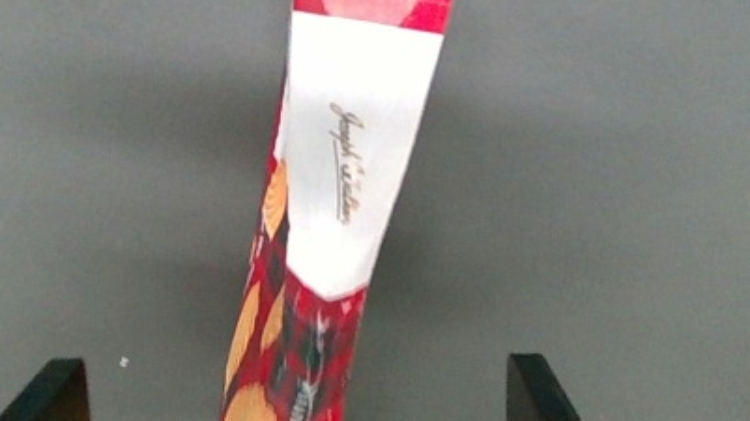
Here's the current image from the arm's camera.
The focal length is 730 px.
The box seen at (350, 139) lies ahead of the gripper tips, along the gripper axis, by 3.5 cm.
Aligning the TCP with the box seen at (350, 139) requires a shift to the right.
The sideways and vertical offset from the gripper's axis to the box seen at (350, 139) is 1.4 cm to the right and 4.5 cm up.
